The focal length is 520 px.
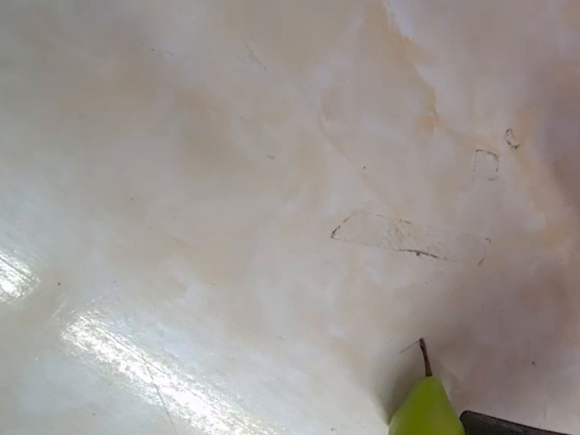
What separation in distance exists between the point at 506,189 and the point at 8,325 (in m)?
0.179

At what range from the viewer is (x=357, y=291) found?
0.206 meters

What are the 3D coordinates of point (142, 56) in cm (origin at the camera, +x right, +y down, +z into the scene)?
(-4.1, -4.5, 17.6)

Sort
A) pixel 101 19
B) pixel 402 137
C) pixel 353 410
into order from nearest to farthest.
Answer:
pixel 101 19, pixel 402 137, pixel 353 410

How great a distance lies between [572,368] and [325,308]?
0.138 m

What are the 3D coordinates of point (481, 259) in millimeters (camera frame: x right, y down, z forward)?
(83, 17, 214)

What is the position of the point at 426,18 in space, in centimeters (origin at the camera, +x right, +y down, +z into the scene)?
(5.0, -6.8, 18.7)

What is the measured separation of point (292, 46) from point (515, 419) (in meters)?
0.191

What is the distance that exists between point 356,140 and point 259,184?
0.037m

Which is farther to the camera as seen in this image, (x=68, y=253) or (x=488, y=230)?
(x=488, y=230)

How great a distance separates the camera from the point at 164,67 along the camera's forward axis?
0.584ft

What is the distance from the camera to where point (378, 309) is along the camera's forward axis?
0.688 feet

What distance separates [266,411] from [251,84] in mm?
114

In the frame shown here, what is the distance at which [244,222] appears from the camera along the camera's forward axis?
0.193 meters

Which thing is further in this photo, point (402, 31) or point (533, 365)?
point (533, 365)

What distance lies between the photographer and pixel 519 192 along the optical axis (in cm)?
21.0

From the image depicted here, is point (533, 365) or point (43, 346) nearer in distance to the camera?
point (43, 346)

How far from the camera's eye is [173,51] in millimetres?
177

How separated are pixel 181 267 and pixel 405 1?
0.117 metres

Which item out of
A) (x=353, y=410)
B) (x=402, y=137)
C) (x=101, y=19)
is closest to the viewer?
(x=101, y=19)

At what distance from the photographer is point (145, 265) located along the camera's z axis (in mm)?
191

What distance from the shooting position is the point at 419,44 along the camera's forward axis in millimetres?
188

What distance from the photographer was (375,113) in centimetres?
19.2
